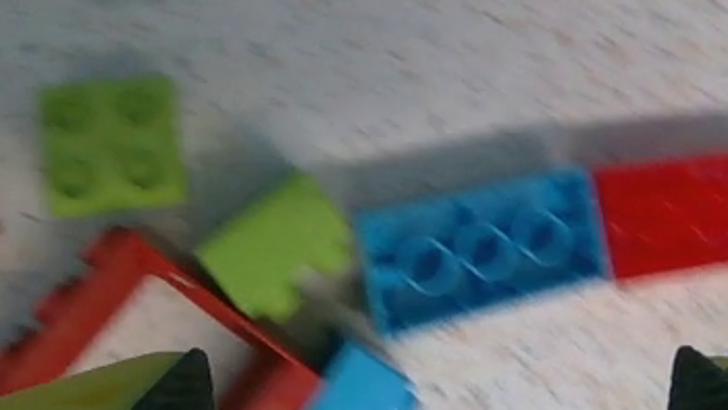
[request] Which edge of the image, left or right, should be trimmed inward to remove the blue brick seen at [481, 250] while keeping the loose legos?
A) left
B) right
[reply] B) right
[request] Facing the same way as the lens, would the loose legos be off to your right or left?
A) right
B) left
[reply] B) left
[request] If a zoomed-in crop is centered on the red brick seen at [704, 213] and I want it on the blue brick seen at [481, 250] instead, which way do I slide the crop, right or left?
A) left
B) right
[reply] A) left
